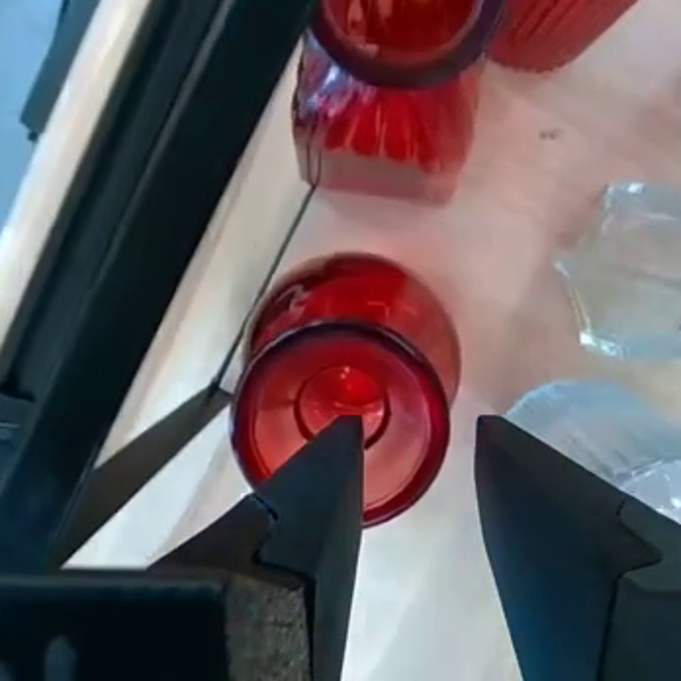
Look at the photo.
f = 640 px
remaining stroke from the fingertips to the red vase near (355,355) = 0.017 m
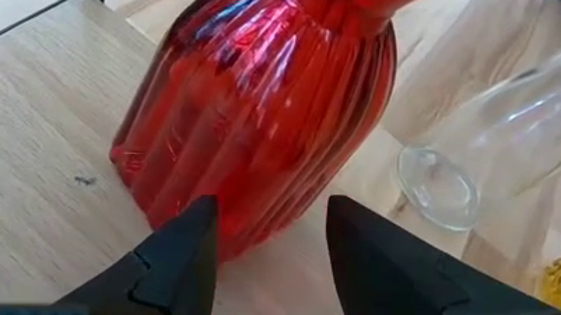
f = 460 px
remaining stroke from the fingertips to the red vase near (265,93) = 0.006 m
